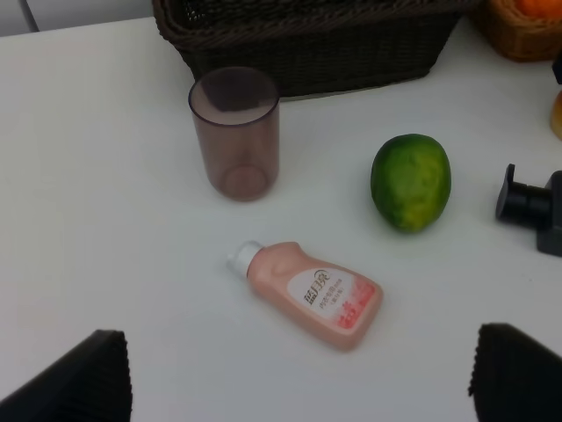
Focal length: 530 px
If someone looked at this image through the back of the sheet, on which side of the pink soap bottle at (x=327, y=298) would they see the mauve cup, left or right? right
If the robot grabbed at the view's centre and missed the green fruit at (x=410, y=173), which way should the next attempt move, left or right? right
If a pointer moved straight across the picture from left to right, would it pass the green fruit at (x=410, y=173) before the mauve cup? no
In pixel coordinates with the origin at the top-left and y increasing downward, which has the larger y value: the pink soap bottle at (x=327, y=298) or the mauve cup? the pink soap bottle
